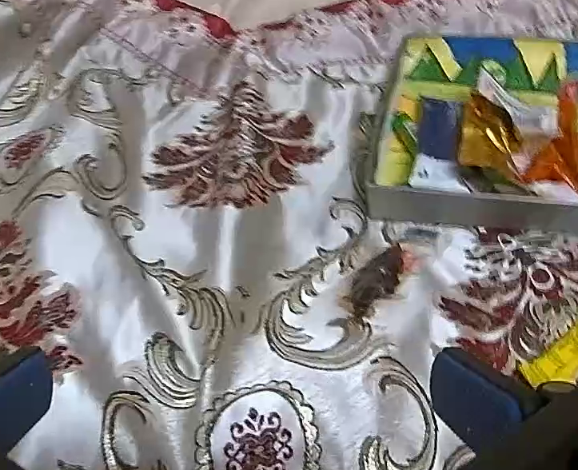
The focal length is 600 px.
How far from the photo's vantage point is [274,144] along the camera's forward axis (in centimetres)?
49.4

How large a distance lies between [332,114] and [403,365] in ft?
0.939

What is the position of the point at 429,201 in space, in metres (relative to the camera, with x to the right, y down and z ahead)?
(0.105, -0.025, 0.433)

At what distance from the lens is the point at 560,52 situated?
555mm

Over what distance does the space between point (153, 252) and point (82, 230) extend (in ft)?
0.206

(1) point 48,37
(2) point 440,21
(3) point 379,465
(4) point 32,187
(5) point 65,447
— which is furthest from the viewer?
(2) point 440,21

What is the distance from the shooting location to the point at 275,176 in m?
0.472

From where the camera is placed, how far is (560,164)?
41.8 centimetres

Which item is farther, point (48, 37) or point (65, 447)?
point (48, 37)

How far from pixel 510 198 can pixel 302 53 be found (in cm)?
30.4

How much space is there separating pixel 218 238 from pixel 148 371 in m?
0.117

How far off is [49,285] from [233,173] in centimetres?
18.1

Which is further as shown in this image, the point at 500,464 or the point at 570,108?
the point at 570,108

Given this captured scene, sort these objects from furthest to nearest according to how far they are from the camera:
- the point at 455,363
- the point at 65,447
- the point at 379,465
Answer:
the point at 379,465, the point at 65,447, the point at 455,363

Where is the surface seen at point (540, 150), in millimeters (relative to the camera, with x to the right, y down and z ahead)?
(201, -65, 440)

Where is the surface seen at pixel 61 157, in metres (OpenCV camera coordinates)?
(-0.167, -0.057, 0.414)

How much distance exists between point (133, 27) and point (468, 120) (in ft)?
1.098

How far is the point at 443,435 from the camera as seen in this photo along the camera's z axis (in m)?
0.296

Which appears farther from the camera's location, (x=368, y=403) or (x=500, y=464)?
(x=368, y=403)

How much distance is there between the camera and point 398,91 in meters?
0.566

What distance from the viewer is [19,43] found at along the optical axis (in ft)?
1.661

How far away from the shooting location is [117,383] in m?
0.300

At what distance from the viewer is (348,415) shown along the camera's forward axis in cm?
29.9
